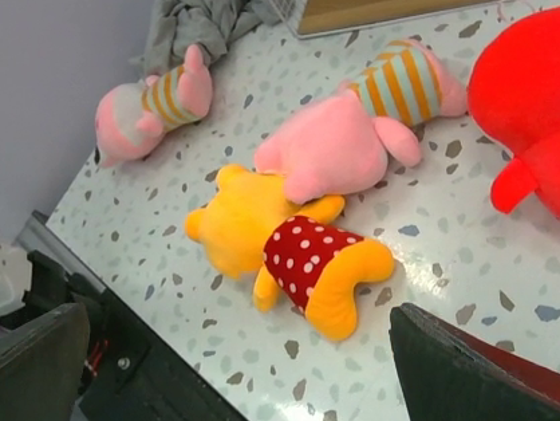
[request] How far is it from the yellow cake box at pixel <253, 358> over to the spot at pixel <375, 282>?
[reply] can't see any yellow cake box
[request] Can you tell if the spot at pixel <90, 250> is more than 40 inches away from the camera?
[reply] no
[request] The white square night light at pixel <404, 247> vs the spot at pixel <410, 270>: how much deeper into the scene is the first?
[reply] can't see any white square night light
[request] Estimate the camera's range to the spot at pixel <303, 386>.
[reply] approximately 18.9 inches
